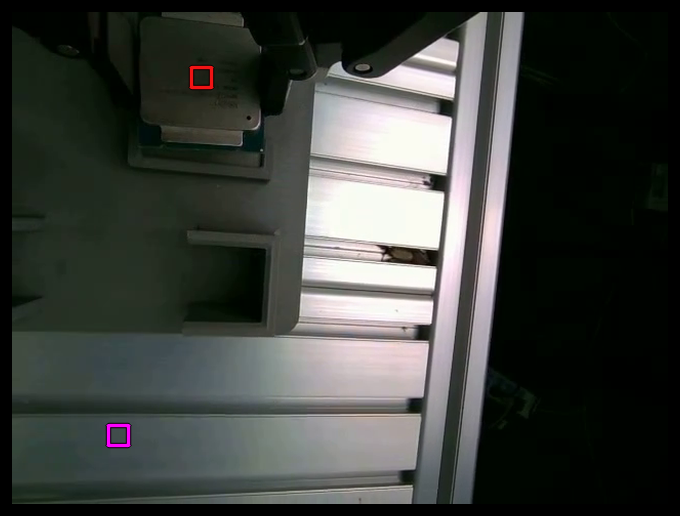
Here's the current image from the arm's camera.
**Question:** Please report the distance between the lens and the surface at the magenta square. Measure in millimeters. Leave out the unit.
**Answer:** 171

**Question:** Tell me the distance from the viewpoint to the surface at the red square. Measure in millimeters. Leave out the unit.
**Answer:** 119

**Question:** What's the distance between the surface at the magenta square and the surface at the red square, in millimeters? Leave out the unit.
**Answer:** 150

